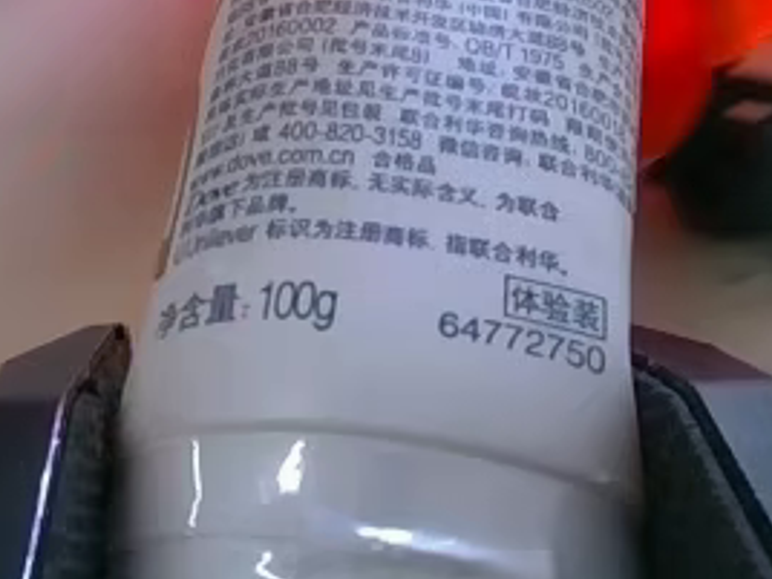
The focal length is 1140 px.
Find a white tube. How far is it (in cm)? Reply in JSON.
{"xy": [381, 404], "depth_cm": 7.3}
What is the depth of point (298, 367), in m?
0.07
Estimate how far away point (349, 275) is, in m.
0.08
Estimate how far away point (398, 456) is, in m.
0.07
